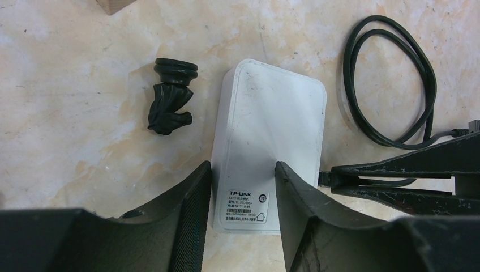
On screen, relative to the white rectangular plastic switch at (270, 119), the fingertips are lower.
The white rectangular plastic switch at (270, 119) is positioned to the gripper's right.
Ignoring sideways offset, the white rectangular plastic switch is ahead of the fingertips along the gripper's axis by 2.3 centimeters.
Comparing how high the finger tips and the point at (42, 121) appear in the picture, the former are lower.
